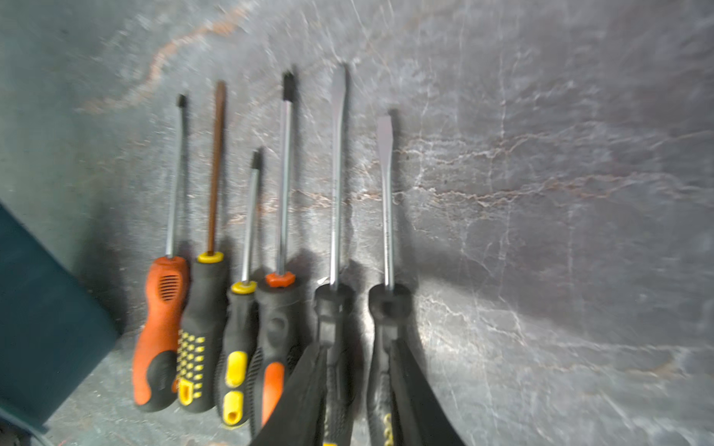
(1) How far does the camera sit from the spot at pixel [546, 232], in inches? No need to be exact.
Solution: Approximately 4 in
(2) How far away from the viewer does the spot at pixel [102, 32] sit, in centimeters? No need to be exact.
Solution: Approximately 18 cm
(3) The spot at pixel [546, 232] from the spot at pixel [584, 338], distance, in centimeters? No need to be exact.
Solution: Approximately 4 cm
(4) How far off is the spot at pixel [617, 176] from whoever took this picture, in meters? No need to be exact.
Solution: Approximately 0.10 m
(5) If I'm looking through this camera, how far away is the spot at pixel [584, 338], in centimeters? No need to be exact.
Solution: Approximately 11 cm
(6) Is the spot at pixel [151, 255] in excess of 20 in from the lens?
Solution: No
